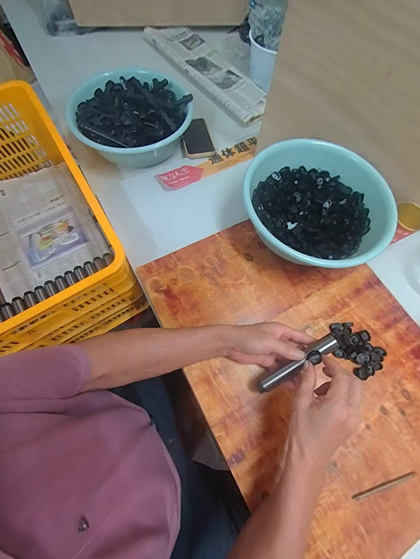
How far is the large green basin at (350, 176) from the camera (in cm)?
50.2
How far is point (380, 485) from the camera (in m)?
0.378
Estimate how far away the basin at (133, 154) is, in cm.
62.2
